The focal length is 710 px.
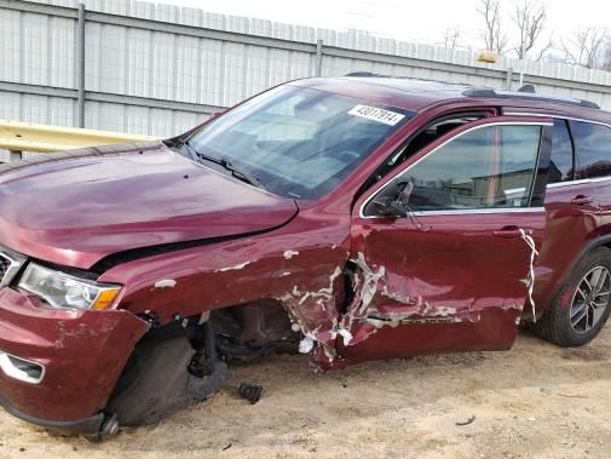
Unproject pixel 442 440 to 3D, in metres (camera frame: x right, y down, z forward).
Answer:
(0.73, 1.12, 3.75)

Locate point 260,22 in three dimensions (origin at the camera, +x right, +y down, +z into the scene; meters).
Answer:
(-0.70, -3.21, 11.04)

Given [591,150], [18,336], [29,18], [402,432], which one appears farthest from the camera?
[29,18]

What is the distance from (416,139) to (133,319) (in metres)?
1.96

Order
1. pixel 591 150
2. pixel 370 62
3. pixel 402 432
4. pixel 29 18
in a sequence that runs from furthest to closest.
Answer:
pixel 370 62 > pixel 29 18 > pixel 591 150 > pixel 402 432

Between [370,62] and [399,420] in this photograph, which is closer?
[399,420]

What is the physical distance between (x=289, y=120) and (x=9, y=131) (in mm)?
4736

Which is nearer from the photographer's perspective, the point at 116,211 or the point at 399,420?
the point at 116,211

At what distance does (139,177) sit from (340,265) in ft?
3.69

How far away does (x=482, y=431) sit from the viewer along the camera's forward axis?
3.91 m

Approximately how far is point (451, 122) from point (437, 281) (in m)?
0.96

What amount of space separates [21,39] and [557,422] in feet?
28.7

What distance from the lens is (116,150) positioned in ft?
14.1

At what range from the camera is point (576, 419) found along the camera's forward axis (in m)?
4.22

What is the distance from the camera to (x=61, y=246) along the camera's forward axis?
293 centimetres

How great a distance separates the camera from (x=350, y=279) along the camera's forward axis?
12.3ft

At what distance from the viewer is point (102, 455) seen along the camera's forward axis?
3.17 meters

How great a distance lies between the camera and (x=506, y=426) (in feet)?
13.2

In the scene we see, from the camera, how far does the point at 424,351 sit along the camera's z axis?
4165mm

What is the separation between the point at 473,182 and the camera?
426 centimetres

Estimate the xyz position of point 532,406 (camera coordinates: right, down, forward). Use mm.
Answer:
(1401, 1088, 4344)

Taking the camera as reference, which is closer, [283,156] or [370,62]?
[283,156]

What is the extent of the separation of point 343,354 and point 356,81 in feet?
6.57
